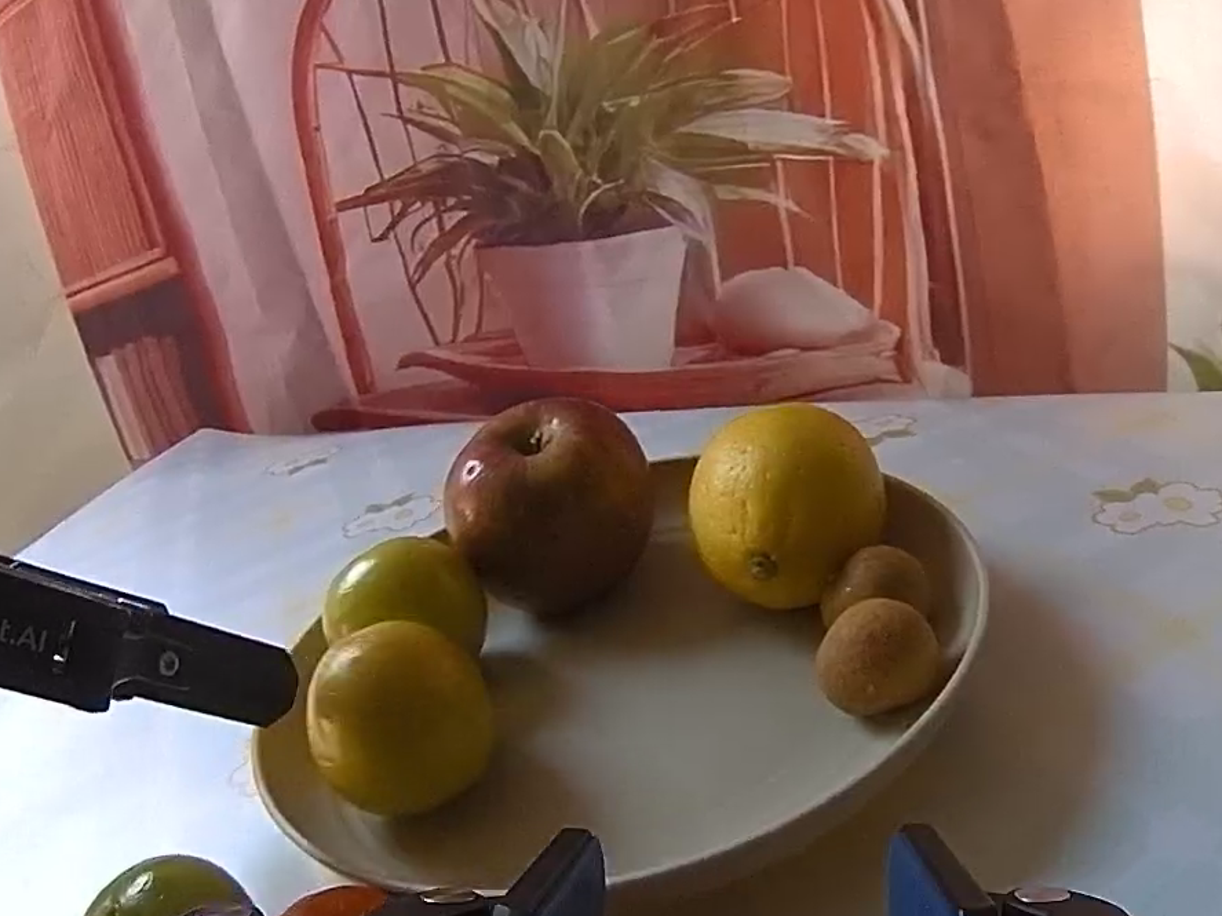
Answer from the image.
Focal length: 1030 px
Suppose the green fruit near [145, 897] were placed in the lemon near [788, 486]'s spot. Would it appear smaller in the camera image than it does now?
yes
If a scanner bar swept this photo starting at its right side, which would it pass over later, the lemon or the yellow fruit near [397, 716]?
the yellow fruit
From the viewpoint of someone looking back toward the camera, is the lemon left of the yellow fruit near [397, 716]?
yes
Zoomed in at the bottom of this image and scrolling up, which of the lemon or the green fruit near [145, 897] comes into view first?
the green fruit
